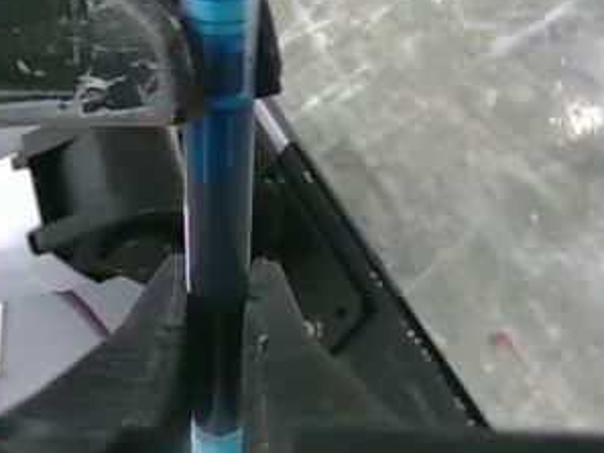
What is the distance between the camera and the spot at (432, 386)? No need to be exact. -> 40 centimetres
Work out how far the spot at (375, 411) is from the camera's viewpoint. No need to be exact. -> 8 centimetres
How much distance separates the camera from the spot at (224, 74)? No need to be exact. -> 10 centimetres
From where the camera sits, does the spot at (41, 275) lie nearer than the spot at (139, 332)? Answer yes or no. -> no
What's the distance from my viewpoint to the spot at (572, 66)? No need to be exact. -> 36 centimetres
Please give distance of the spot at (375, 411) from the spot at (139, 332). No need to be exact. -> 4 centimetres
